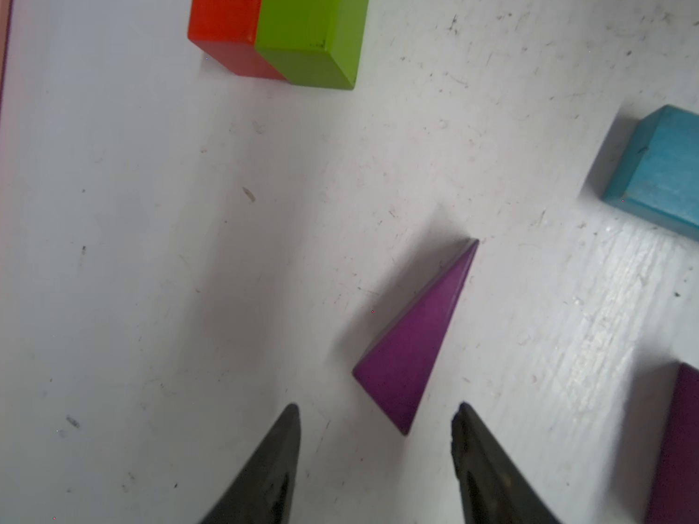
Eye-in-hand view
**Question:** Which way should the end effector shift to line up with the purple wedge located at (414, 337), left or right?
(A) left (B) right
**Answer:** B

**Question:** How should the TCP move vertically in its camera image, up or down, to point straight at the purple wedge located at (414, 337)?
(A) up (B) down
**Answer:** A

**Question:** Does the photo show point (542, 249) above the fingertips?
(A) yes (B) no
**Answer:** A

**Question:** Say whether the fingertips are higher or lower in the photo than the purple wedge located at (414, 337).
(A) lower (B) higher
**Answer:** A

